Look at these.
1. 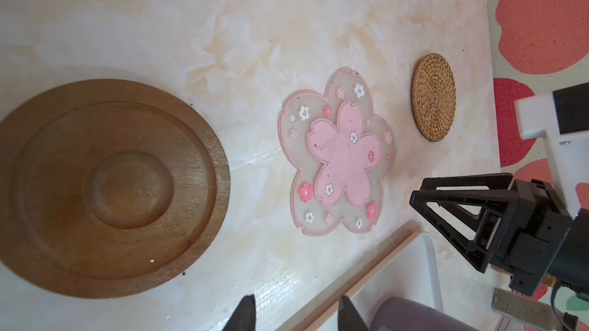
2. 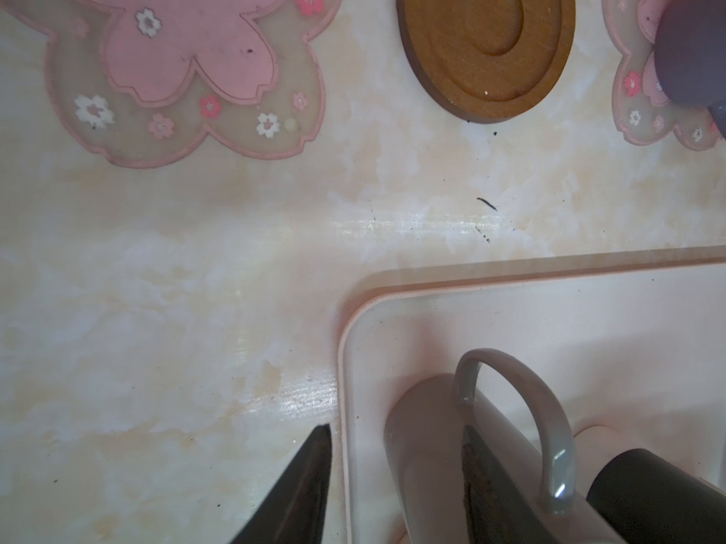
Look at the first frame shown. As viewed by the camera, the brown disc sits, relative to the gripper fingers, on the left.
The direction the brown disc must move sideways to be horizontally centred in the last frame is left.
